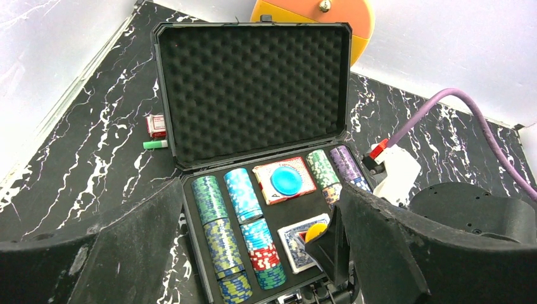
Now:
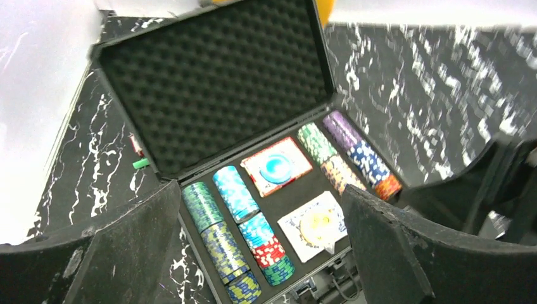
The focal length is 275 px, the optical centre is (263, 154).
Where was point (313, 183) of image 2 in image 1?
[314, 204]
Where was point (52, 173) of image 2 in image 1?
[54, 130]
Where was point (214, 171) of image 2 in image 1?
[227, 170]
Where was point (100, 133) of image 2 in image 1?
[114, 105]
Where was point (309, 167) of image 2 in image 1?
[314, 188]
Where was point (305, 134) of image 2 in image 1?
[314, 158]
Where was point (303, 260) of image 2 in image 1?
[295, 271]
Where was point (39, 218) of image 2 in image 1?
[29, 172]
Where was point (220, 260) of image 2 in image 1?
[220, 254]
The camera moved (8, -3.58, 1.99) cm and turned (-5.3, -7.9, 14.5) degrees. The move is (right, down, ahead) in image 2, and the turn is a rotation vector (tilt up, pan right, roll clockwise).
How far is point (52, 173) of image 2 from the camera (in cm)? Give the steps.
Same point in image 1: (54, 130)
Lens distortion: small
Without the rotation = (54, 130) rotated by (5.3, 7.9, -14.5) degrees = (105, 152)
Parallax in x = 105 - 52 = 53 px
Pixels from centre = 105 - 263 = -158 px
Depth = (focal length · move right - pixels from centre · move ahead) / parallax = (275 · 8 - (-158) · 1.99) / 53 = (2200 - (-314.42)) / 53 = 2514.42 / 53 = 47.4 cm
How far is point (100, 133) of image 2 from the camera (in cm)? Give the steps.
Same point in image 1: (114, 105)
Lens distortion: small
Without the rotation = (114, 105) rotated by (5.3, 7.9, -14.5) degrees = (148, 115)
Parallax in x = 148 - 100 = 48 px
Pixels from centre = 148 - 263 = -115 px
Depth = (focal length · move right - pixels from centre · move ahead) / parallax = (275 · 8 - (-115) · 1.99) / 48 = (2200 - (-228.85)) / 48 = 2428.85 / 48 = 50.6 cm
